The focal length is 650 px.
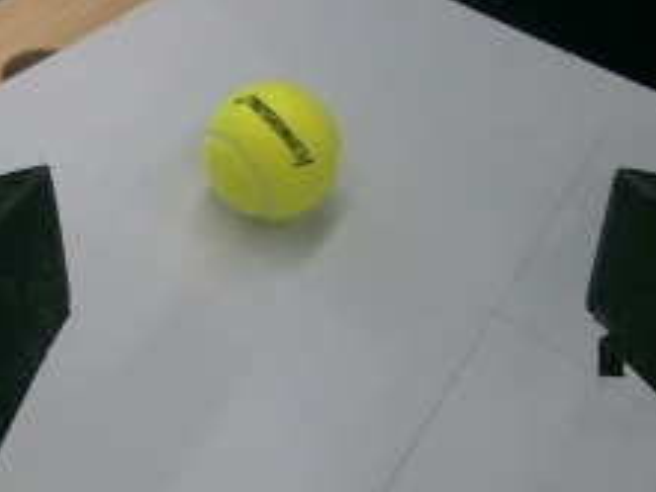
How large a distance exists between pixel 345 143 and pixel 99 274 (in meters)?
0.163

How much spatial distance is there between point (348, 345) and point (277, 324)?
33 millimetres

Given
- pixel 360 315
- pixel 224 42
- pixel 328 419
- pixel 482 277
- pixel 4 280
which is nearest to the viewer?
pixel 4 280

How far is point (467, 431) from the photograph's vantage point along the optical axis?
0.275m

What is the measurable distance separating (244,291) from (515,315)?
0.432 ft

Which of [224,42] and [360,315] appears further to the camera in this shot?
[224,42]

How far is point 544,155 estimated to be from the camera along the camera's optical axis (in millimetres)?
403

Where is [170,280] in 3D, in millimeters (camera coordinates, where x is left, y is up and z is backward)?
(74, -16, -297)

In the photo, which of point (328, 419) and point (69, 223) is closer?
point (328, 419)

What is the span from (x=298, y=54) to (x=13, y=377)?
37.8 cm

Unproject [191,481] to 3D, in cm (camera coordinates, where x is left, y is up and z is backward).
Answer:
(5.2, -9.0, -23.9)

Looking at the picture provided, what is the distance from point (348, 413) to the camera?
270 millimetres

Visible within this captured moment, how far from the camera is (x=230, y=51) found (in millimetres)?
420

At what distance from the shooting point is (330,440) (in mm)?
261

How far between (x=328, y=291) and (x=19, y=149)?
182 millimetres

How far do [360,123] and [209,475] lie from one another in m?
0.232

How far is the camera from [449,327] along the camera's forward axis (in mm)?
308

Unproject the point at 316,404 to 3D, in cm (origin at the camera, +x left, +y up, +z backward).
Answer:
(0.5, -6.7, -27.0)

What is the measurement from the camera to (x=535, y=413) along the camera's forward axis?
0.285 meters

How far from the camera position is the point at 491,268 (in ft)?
1.104

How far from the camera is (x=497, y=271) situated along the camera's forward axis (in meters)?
0.336

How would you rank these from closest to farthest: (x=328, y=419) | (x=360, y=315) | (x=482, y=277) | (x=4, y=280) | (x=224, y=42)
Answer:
(x=4, y=280) → (x=328, y=419) → (x=360, y=315) → (x=482, y=277) → (x=224, y=42)
